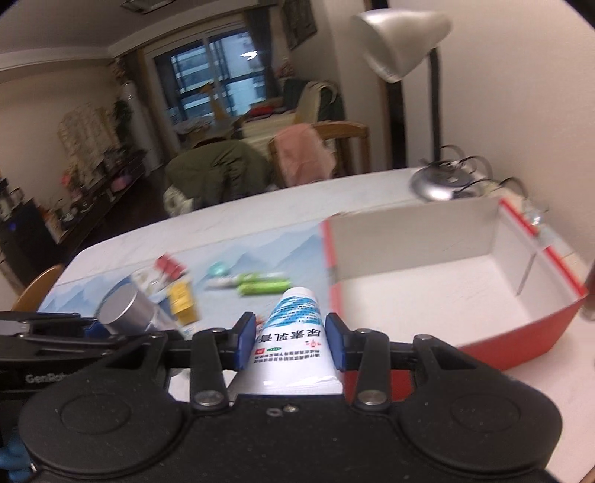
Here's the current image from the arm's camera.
I need to know which is nearer the camera, pixel column 122, row 249 or pixel column 211, row 79.
=> pixel column 122, row 249
Depth reading at pixel column 242, row 22?
=> 3402 millimeters
As seen in the photo, which lies farther from the camera: pixel column 410, row 135 or pixel column 275, row 61?
=> pixel column 275, row 61
